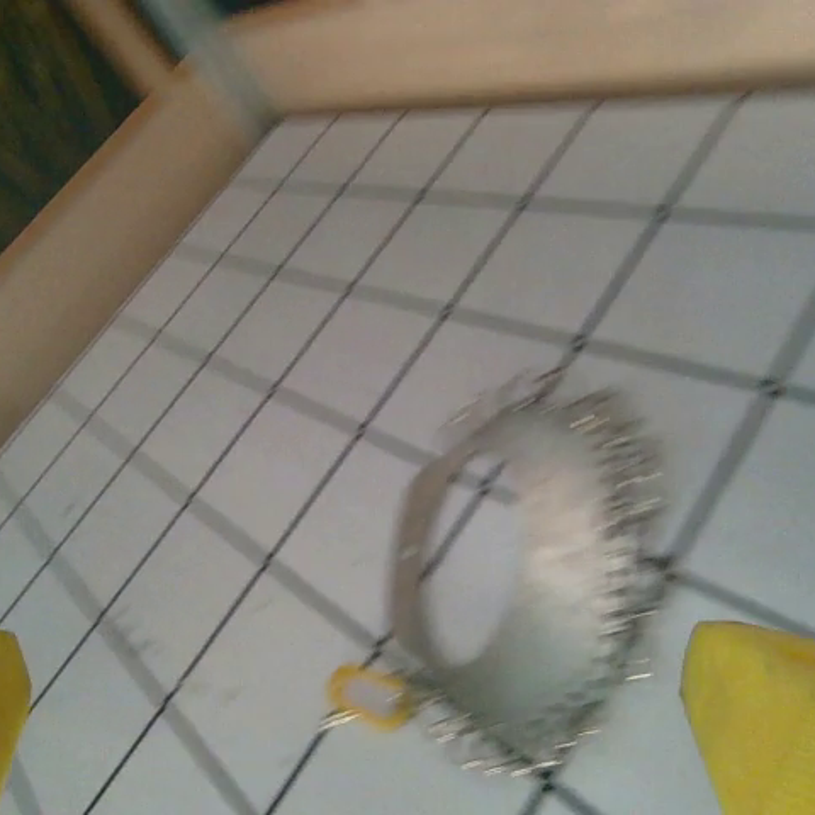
Query: relative position of the key @ 369,693 wrt fingertips in gripper coords
Options: 0.5 inches to the right, 7.7 inches up and 6.5 inches forward | 0.5 inches to the right, 7.7 inches down and 6.5 inches forward
Result: 0.5 inches to the right, 7.7 inches down and 6.5 inches forward
